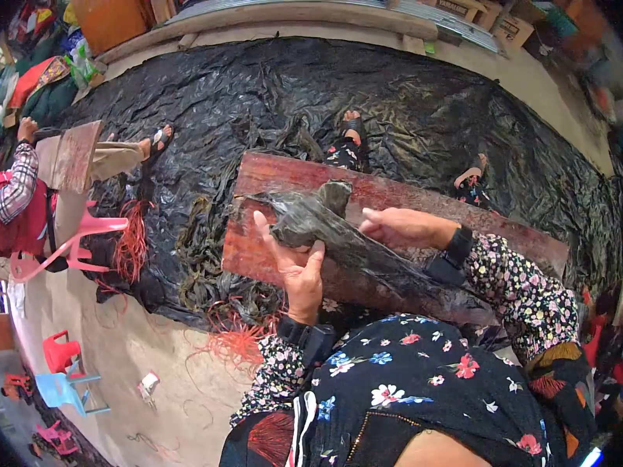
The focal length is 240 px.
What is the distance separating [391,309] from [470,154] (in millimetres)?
850

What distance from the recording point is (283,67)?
0.960 metres

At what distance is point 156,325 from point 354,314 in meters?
0.933

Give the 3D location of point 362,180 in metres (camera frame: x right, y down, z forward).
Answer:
(0.096, -0.098, 0.432)

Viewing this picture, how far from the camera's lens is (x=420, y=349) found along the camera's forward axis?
263mm

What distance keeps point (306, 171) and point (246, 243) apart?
0.183 m

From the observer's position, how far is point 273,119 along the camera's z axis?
3.012 feet

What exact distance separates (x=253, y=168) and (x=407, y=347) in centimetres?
41.4

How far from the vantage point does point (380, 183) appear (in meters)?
0.427

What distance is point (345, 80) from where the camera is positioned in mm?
926

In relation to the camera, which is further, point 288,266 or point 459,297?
point 459,297

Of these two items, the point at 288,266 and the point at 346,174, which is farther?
the point at 346,174

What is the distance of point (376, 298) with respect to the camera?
44.7 centimetres

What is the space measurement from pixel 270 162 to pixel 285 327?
0.304 m

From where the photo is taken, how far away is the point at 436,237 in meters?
0.324

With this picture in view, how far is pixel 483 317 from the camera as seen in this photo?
0.428 metres

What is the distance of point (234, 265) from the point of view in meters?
0.468

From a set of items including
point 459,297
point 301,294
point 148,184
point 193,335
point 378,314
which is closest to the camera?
point 301,294

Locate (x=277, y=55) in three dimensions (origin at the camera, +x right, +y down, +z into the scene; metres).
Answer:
(-0.171, -0.905, 0.958)

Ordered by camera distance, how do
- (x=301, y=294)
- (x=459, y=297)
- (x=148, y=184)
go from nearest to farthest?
(x=301, y=294), (x=459, y=297), (x=148, y=184)

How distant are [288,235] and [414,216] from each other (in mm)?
190

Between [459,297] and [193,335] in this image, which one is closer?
[459,297]

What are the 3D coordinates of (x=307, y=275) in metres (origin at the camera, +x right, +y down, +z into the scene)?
(-0.005, 0.057, 0.321)
